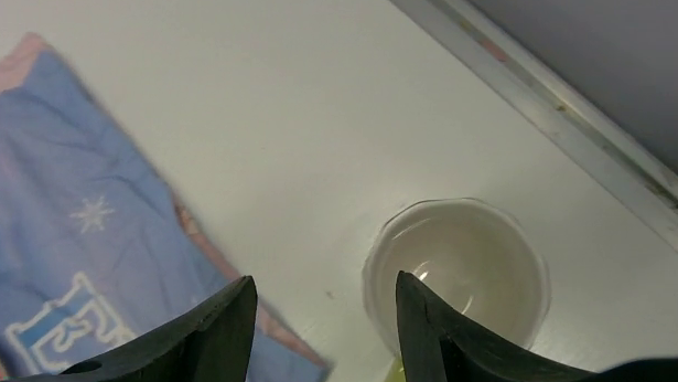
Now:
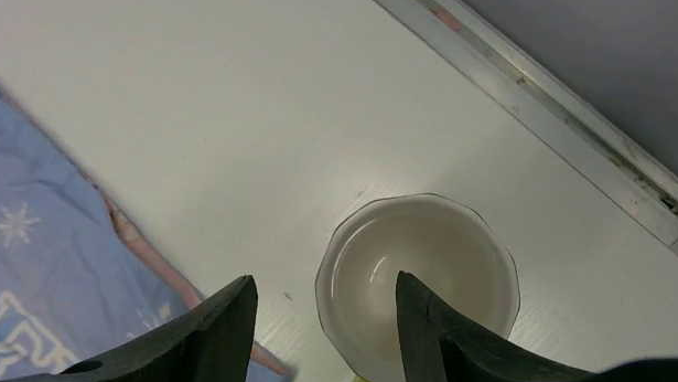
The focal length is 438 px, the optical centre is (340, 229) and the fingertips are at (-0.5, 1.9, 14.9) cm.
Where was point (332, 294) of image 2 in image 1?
[376, 291]
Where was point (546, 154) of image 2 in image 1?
[583, 178]
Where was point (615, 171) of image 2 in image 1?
[652, 198]
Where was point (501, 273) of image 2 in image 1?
[532, 275]
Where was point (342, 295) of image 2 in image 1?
[385, 293]
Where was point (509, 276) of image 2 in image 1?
[541, 281]
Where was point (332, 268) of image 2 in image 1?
[377, 266]
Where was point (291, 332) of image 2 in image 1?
[331, 328]
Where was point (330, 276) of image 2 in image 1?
[375, 273]
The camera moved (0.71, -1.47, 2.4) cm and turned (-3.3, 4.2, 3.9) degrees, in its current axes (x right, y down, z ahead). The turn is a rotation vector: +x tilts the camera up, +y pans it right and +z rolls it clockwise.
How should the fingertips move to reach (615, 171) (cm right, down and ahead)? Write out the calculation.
Same point in image 1: (652, 198)
Lens distortion: small
With the camera's turn undone = (652, 198) rotated by (3.3, -4.2, -3.9) degrees = (604, 155)
Shift in y = 155 - 171 = -16 px
Pixels from centre = 155 - 229 = -74 px
Depth = (focal length * move down - pixels from centre * move ahead) / shift = (438 * (-1.47) - (-74) * 2.4) / (-16) = (-643.86 - (-177.6)) / (-16) = -466.26 / (-16) = 29.1 cm
Right of the camera ~ 18.6 cm
Down from the camera ~ -3.9 cm
Offset = (right, down, depth) - fingertips = (18.6, -3.9, 29.1) - (-0.5, 1.9, 14.9) = (19.1, -5.8, 14.2) cm
Is that point where the fingertips would close? no
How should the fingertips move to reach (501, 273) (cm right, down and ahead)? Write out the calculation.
Same point in image 1: (532, 275)
Lens distortion: small
With the camera's turn undone = (532, 275) rotated by (3.3, -4.2, -3.9) degrees = (496, 237)
Shift in y = 237 - 273 = -36 px
Pixels from centre = 237 - 229 = 8 px
Depth = (focal length * move down - pixels from centre * move ahead) / shift = (438 * (-1.47) - 8 * 2.4) / (-36) = (-643.86 - 19.2) / (-36) = -663.06 / (-36) = 18.4 cm
Right of the camera = (x - centre x) * depth / focal length = (501 - 340) * 18.4 / 438 = 6.8 cm
Down from the camera = (y - centre y) * depth / focal length = (273 - 229) * 18.4 / 438 = 1.8 cm
Offset = (right, down, depth) - fingertips = (6.8, 1.8, 18.4) - (-0.5, 1.9, 14.9) = (7.3, -0.1, 3.5) cm
Is that point where the fingertips would close? no
